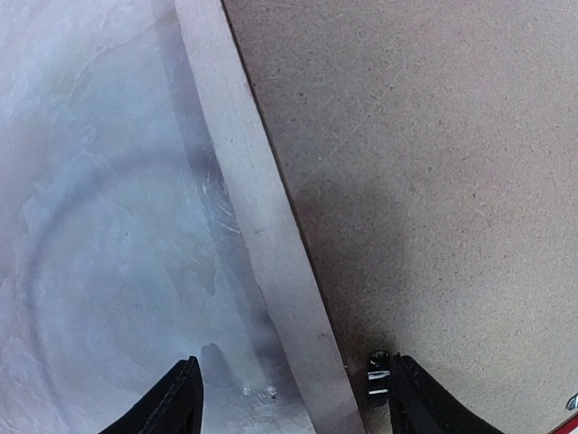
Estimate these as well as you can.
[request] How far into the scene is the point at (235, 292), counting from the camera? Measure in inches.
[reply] approximately 4.2 in
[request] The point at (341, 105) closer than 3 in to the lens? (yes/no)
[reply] no
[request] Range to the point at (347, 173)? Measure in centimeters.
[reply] approximately 10.3 cm
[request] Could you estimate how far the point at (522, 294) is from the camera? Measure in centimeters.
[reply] approximately 10.2 cm
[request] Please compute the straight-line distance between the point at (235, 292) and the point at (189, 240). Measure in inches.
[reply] approximately 0.9 in
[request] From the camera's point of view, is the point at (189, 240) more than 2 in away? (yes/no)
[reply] yes
